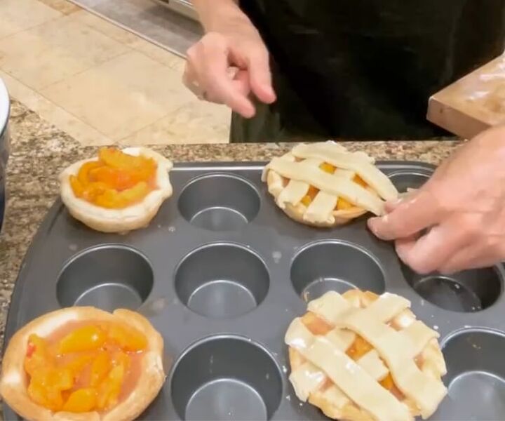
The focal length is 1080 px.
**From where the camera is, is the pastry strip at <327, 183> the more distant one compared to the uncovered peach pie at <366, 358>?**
Yes

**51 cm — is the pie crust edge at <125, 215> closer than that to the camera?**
No

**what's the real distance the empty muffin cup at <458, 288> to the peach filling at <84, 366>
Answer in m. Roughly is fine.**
About 0.30 m

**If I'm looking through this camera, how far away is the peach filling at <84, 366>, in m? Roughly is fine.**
About 0.68 m

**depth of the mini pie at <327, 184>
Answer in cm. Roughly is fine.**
About 82 cm

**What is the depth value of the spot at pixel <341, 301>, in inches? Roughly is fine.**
About 29 in

